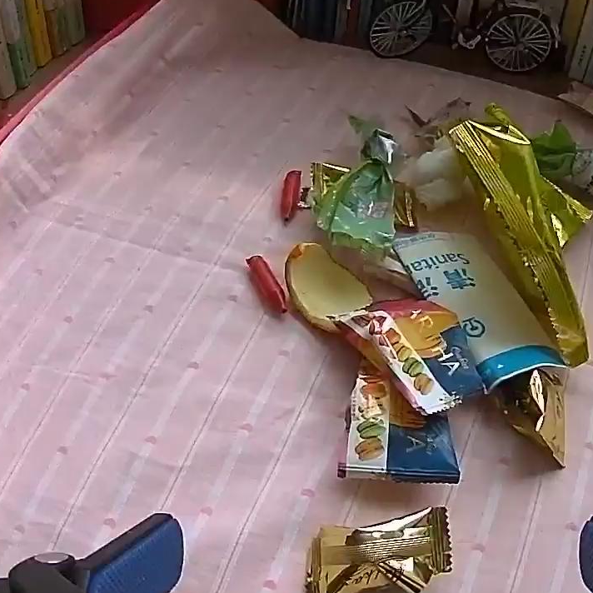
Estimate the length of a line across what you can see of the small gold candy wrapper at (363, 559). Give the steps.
True size ≈ 6.8 cm
Opposite edges: (306, 569), (450, 545)
Apparent size = √((450 - 306)² + (569 - 545)²) = 146 px
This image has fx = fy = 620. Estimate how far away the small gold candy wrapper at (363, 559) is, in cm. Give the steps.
Distance from the camera = focal length × true size / apparent size = 620 × 6.8 / 146 = 28.9 cm
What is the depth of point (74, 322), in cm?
33.5
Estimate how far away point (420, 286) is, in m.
0.348
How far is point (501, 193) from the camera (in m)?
0.283
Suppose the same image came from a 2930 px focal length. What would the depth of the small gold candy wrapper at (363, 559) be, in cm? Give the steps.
Distance from the camera = focal length × true size / apparent size = 2930 × 6.8 / 146 = 136.5 cm
